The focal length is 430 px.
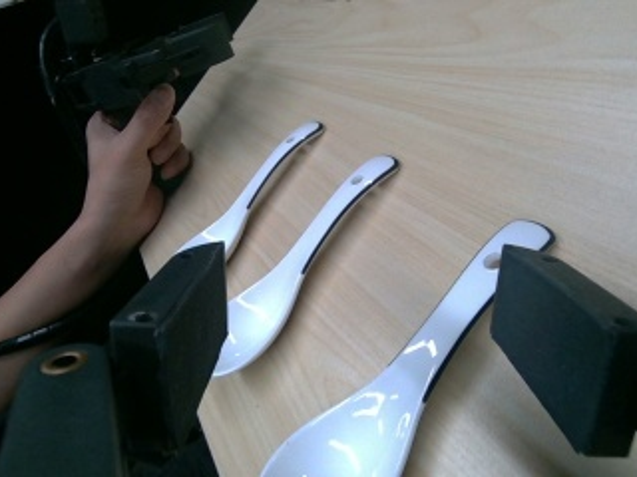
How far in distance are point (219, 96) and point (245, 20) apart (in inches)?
4.84

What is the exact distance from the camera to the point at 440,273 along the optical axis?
6.40 inches

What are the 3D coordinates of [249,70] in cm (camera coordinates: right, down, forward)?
(-6.3, -15.4, 39.5)

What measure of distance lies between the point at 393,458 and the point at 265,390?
7.9 cm

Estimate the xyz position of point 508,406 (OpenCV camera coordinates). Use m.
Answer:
(0.056, 0.049, 0.127)

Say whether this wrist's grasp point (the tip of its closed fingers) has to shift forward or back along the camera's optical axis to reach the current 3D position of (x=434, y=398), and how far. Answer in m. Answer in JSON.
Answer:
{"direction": "forward", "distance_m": 0.030}

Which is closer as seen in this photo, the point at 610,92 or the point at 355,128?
the point at 610,92

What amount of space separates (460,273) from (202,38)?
0.236 meters

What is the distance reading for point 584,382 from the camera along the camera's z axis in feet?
0.235

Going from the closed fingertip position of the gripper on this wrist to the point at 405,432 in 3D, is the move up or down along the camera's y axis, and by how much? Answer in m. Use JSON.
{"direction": "down", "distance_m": 0.053}

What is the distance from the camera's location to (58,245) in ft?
1.127

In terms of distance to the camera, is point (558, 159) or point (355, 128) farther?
point (355, 128)

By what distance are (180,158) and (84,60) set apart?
0.319ft

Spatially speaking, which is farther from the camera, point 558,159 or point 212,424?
point 212,424

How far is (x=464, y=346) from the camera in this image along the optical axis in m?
0.143

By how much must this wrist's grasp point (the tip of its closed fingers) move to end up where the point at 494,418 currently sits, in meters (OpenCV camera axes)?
(0.044, 0.047, 0.015)

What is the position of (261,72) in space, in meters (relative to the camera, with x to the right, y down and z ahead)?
(-0.049, -0.144, 0.374)

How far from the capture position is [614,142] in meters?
0.141

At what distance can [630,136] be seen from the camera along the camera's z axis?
0.139m

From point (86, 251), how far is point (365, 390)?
277 millimetres

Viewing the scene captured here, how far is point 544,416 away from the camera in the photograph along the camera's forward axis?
0.119 m

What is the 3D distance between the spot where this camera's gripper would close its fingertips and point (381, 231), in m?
0.084

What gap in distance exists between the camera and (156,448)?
7.0 centimetres

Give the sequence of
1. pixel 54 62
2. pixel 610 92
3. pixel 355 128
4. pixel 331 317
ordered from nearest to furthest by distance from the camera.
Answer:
1. pixel 610 92
2. pixel 331 317
3. pixel 355 128
4. pixel 54 62

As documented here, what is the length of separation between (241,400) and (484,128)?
163 millimetres

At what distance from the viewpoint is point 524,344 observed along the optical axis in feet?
0.293

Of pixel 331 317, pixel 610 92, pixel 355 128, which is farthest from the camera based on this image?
pixel 355 128
